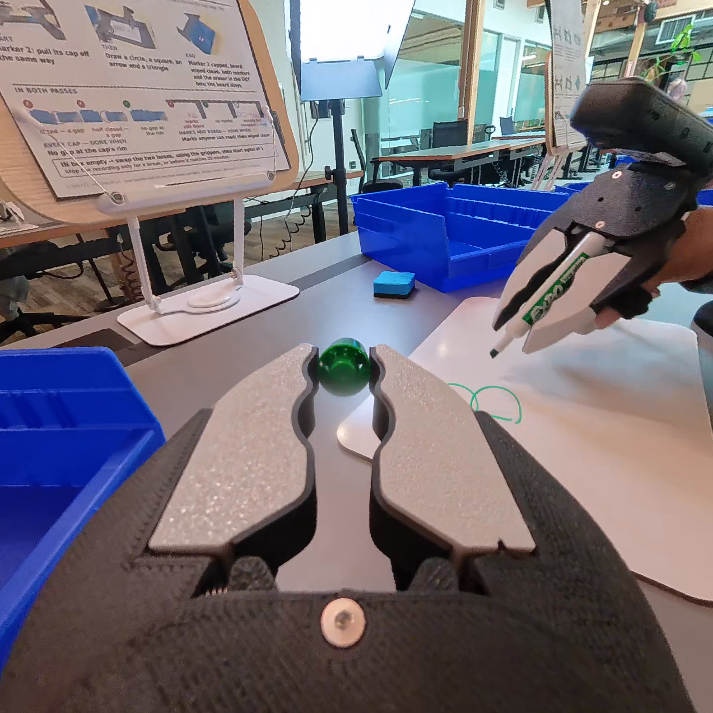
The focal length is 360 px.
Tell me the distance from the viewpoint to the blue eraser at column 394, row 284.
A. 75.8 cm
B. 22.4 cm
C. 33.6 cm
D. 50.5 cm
D.
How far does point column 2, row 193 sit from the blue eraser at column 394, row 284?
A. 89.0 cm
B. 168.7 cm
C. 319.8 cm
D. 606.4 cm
B.
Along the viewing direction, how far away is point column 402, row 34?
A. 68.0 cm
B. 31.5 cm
A.
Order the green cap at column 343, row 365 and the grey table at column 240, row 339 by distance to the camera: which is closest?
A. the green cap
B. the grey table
A.
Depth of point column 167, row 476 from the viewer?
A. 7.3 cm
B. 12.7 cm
A.
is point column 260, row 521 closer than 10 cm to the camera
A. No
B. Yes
B.
